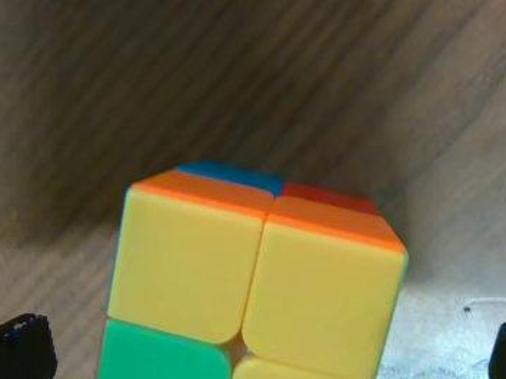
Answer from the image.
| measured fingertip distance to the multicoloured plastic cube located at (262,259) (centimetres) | 2.7 |
